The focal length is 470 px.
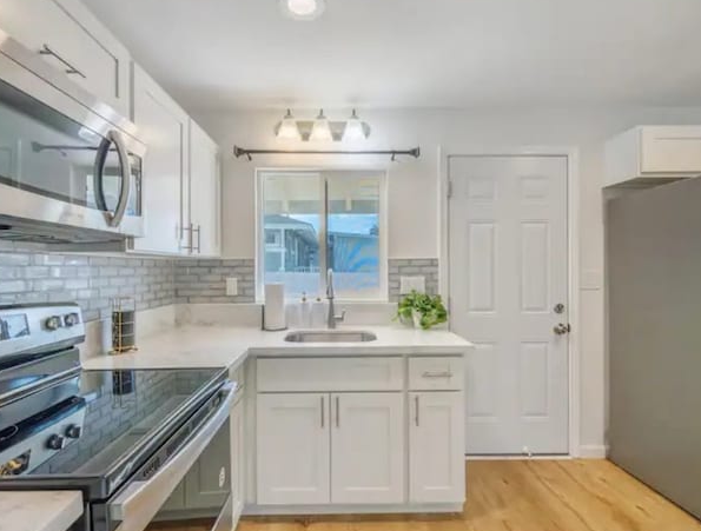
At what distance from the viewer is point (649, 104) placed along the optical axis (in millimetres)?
2945

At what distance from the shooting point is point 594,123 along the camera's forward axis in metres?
3.00

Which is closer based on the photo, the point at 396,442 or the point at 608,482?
the point at 396,442

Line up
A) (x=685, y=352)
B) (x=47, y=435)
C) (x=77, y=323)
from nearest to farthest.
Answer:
(x=47, y=435) < (x=77, y=323) < (x=685, y=352)

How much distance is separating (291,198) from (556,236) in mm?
1731

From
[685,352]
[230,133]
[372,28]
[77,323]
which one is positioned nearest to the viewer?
[77,323]

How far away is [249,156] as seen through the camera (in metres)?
2.95

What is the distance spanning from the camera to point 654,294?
2551 mm

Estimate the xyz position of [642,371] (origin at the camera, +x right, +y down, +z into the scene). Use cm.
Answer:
(164, 60, 264)

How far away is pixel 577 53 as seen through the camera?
87.6 inches

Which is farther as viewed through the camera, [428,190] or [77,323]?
[428,190]

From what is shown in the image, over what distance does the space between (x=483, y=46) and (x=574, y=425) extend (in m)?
2.33

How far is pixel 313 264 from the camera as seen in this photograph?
305 centimetres

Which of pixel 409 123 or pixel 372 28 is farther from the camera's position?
pixel 409 123

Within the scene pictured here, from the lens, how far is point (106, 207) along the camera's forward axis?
4.18 feet

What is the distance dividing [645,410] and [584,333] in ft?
1.81

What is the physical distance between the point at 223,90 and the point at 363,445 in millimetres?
2041

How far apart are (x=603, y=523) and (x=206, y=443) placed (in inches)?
77.5

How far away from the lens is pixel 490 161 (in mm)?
3011

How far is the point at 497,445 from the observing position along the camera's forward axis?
9.81 ft

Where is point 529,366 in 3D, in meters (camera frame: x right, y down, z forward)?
(1.15, 0.65, 3.01)

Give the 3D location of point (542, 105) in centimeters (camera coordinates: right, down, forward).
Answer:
(120, -100, 295)

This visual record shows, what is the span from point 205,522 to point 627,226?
2680 mm
